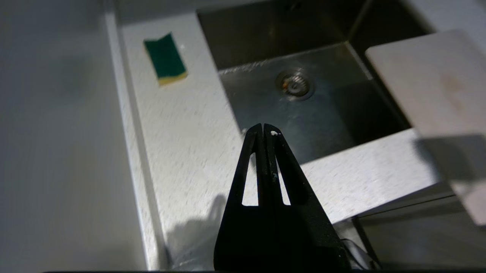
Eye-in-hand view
The green sponge: how wide?
[A] 0.104 metres
[B] 0.224 metres
[C] 0.485 metres
[D] 0.048 metres
Answer: [D]
In this image, which is closer: the drain or the green sponge?
[A] the drain
[B] the green sponge
Answer: [B]
How far apart, point to point, are the drain at (294, 83) and the green sponge at (161, 48)?
[A] 0.412 metres
[B] 0.715 metres
[C] 0.238 metres
Answer: [A]
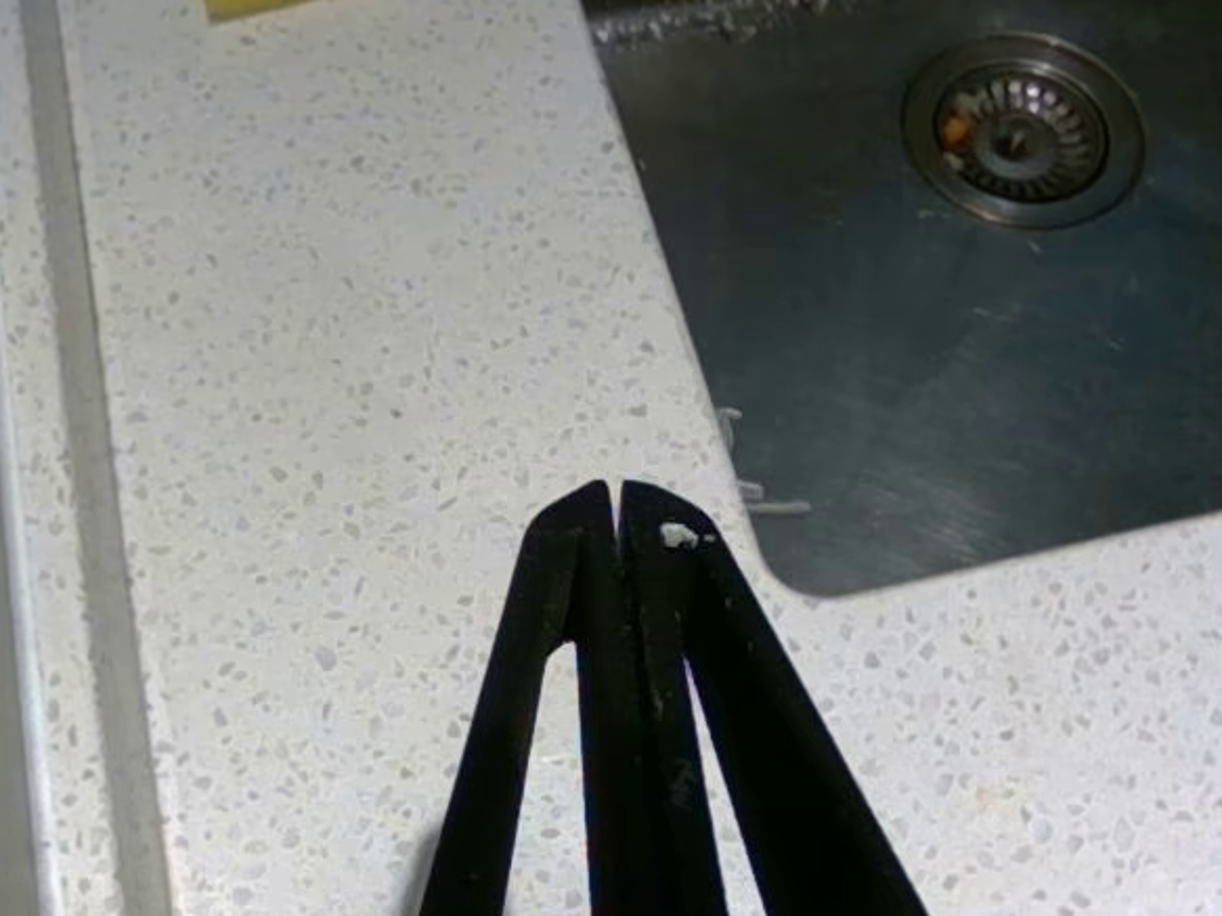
The drain at (1015, 120): how wide?
[A] 0.114 metres
[B] 0.012 metres
[C] 0.054 metres
[D] 0.026 metres
Answer: [A]
